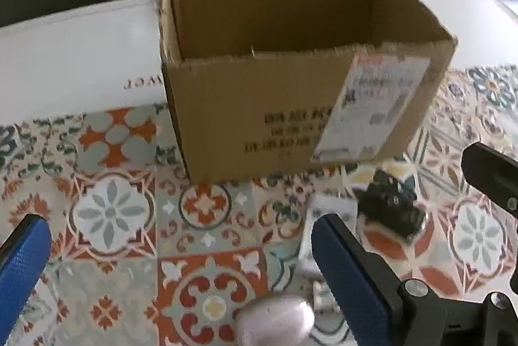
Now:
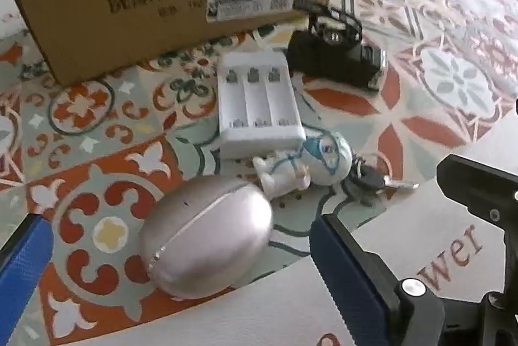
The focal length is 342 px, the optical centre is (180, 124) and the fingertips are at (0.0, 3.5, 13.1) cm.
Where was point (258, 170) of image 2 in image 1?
[314, 290]
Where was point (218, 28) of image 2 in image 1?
[317, 164]
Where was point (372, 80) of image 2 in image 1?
[411, 235]
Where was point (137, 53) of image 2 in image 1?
[254, 172]
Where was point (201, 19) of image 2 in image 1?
[306, 159]
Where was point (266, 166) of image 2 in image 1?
[319, 289]
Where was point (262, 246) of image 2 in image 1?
[304, 336]
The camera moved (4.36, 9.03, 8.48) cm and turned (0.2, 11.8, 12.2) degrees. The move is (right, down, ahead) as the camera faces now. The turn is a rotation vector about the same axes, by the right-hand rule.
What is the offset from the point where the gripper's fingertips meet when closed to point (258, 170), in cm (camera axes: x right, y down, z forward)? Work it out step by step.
Match in image 1: (314, 290)
Lens distortion: too large to triangulate
Depth by eye ≈ 16.7 cm
Right of the camera = (x - centre x) · depth / focal length = (258 - 180) · 16.7 / 342 = 3.8 cm
Down from the camera = (y - centre y) · depth / focal length = (170 - 124) · 16.7 / 342 = 2.2 cm
Offset = (right, down, depth) - fingertips = (3.8, 2.2, 16.7) - (0.0, 3.5, 13.1) = (3.8, -1.3, 3.6) cm
Between the fingers? no
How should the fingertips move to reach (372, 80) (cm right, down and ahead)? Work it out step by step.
Match in image 1: (411, 235)
Lens distortion: too large to triangulate
Depth by eye ≈ 20.0 cm
Right of the camera ≈ 12.8 cm
Down from the camera ≈ -2.9 cm
Offset = (right, down, depth) - fingertips = (12.8, -2.9, 20.0) - (0.0, 3.5, 13.1) = (12.8, -6.4, 6.9) cm
Between the fingers? no
